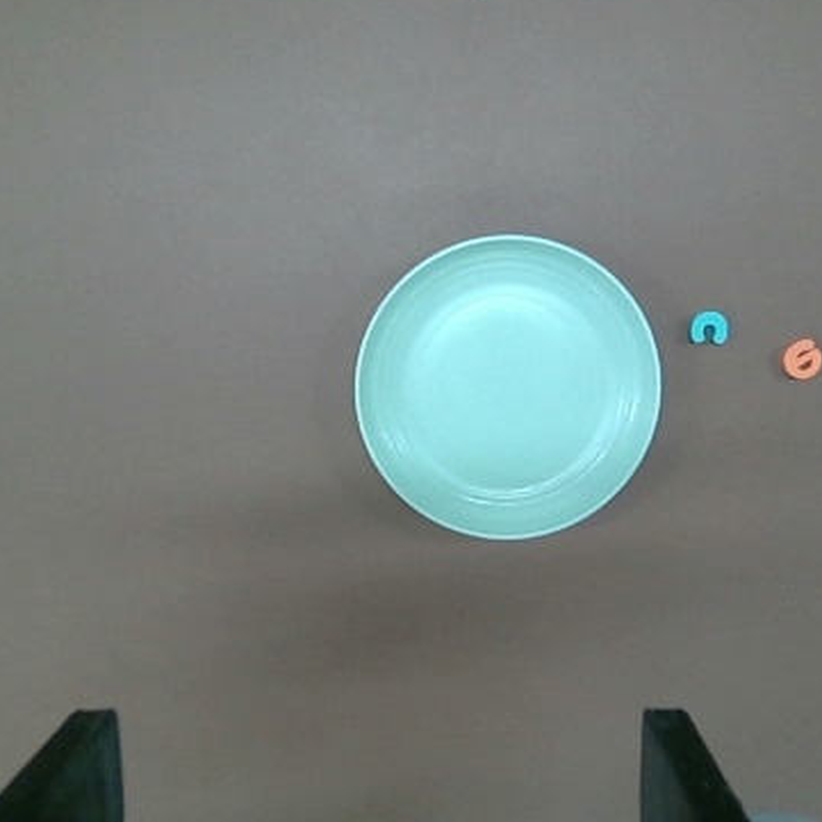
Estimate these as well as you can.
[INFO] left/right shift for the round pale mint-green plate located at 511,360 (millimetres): 57 right
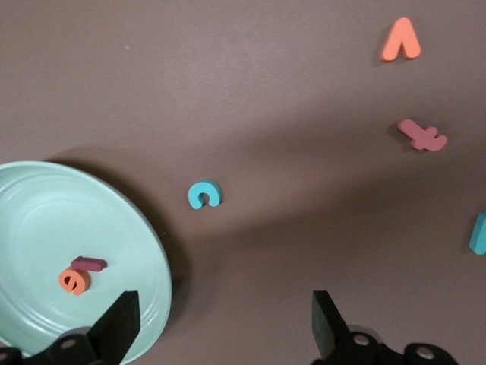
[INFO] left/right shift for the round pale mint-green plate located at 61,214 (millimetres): 148 left
